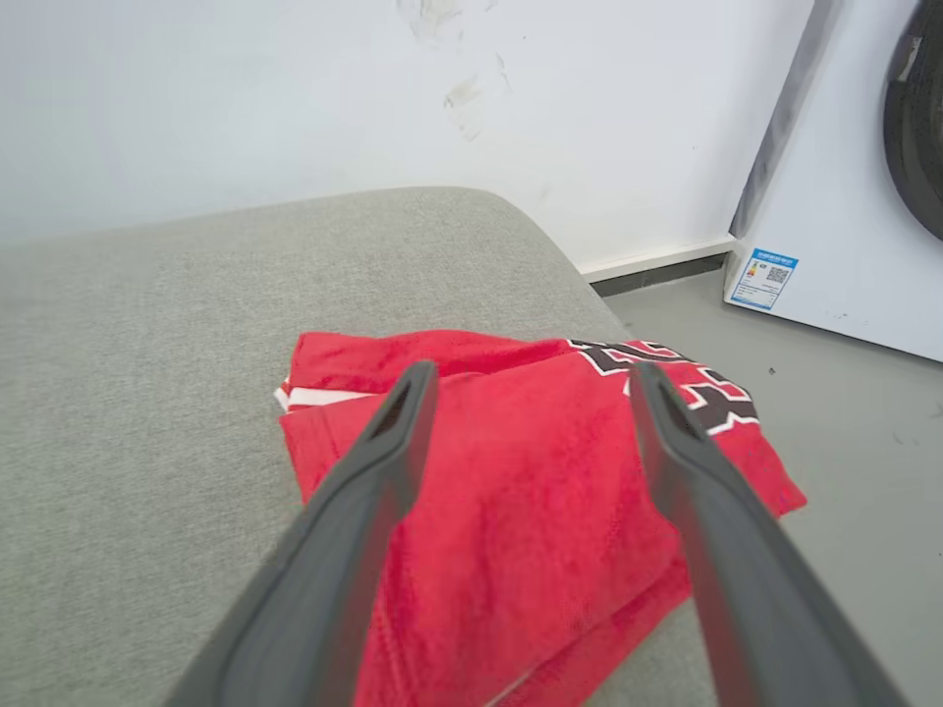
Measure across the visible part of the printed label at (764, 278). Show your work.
Real span ~ 10.4 cm
Endpoints: (751, 305), (776, 255)
Span in the image = sqrt((776 - 751)**2 + (305 - 255)**2) = 56 px
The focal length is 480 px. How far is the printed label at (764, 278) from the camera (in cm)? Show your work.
Depth = focal length * real span / span in the image = 480 * 10.4 / 56 = 89.1 cm
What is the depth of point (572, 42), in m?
0.576
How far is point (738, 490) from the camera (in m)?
0.072
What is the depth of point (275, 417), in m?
0.224
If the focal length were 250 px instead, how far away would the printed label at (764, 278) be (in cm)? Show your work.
Depth = focal length * real span / span in the image = 250 * 10.4 / 56 = 46.4 cm
